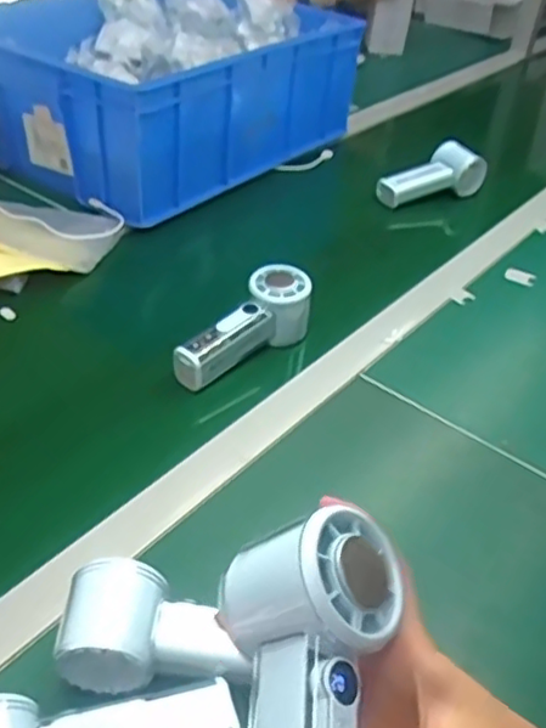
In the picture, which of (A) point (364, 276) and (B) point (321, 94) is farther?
(A) point (364, 276)

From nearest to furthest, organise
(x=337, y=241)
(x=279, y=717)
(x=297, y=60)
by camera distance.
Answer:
1. (x=279, y=717)
2. (x=297, y=60)
3. (x=337, y=241)

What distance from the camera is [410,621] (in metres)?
0.30

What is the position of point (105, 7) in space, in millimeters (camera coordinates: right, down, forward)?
(-246, -522, 1103)

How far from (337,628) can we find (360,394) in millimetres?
398

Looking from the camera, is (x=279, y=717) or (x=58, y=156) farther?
(x=58, y=156)

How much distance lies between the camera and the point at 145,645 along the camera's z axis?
1.319 ft

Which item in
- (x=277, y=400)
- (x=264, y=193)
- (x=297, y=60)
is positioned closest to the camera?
(x=277, y=400)

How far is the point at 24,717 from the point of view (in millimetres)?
369

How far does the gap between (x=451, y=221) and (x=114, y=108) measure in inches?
19.48

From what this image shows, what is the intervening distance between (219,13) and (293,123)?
23.9 centimetres

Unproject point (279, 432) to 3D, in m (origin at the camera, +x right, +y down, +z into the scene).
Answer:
(0.006, 0.061, 0.660)

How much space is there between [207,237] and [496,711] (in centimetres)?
81.9

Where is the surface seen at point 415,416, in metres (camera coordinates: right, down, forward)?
(0.124, 0.046, 0.645)

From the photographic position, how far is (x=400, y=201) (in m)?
1.00

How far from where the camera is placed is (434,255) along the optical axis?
1.13 meters

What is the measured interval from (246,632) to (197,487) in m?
0.33

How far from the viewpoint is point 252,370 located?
0.74 metres

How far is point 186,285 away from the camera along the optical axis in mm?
1013

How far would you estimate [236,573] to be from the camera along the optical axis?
314 millimetres

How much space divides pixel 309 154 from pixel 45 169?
1.250 feet

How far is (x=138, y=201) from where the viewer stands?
0.86 m

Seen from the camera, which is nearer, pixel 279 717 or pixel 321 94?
pixel 279 717
